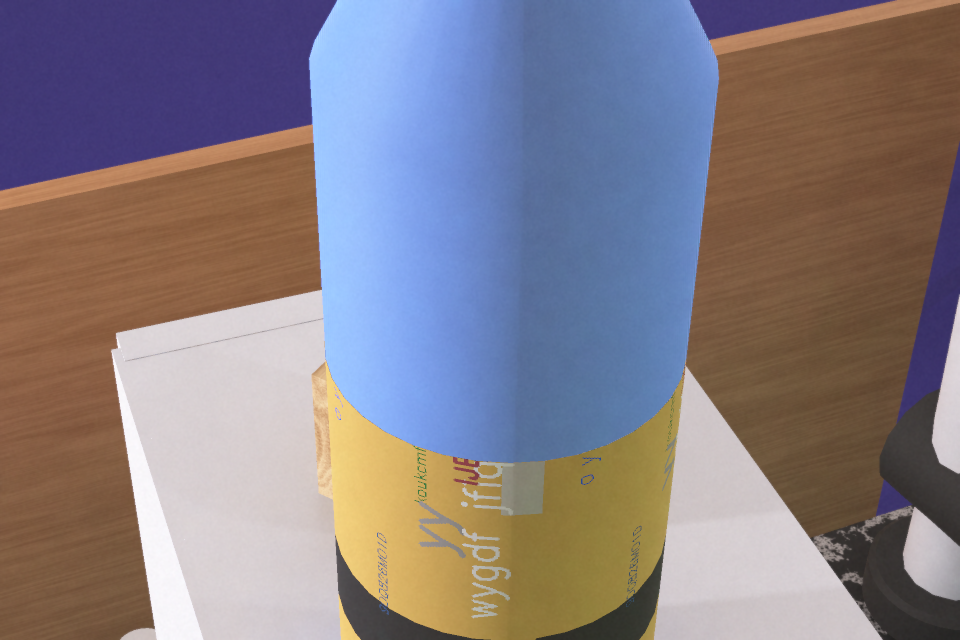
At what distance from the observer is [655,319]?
372 mm

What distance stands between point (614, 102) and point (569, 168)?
0.62 inches

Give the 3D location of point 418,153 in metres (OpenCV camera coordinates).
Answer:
(-0.012, -0.033, 0.335)

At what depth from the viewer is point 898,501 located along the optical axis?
2092mm

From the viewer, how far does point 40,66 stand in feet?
9.45

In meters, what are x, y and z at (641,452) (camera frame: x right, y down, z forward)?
(0.038, 0.031, 0.397)

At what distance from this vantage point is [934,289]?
242.9 centimetres

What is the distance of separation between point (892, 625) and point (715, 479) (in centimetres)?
53.9

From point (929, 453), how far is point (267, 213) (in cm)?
43.4

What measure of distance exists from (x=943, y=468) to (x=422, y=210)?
748 millimetres

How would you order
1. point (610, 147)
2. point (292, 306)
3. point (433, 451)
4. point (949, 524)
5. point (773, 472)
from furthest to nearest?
point (773, 472)
point (949, 524)
point (292, 306)
point (433, 451)
point (610, 147)

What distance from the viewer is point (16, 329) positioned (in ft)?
3.43

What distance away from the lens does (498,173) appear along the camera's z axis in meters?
0.33

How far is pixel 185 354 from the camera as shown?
0.65 meters

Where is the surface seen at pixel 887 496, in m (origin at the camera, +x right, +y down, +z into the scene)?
(0.503, 0.218, 2.099)

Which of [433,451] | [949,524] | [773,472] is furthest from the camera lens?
[773,472]

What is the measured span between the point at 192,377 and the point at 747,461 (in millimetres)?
208

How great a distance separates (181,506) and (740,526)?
19.2cm

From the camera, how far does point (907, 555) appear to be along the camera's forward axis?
109.2 centimetres

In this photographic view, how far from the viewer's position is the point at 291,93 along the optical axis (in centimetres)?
282.4

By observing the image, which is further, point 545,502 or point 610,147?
point 545,502

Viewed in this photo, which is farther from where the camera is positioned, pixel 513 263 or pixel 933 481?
pixel 933 481

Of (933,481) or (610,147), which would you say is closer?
(610,147)
